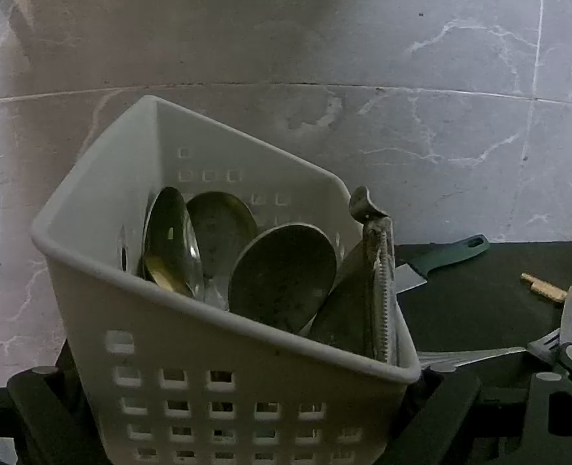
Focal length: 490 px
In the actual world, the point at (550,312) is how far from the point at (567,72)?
Straight line: 0.212 m.
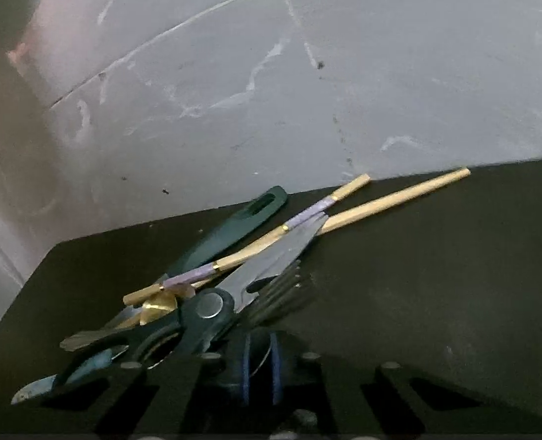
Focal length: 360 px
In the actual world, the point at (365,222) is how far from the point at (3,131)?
Straight line: 0.353 m.
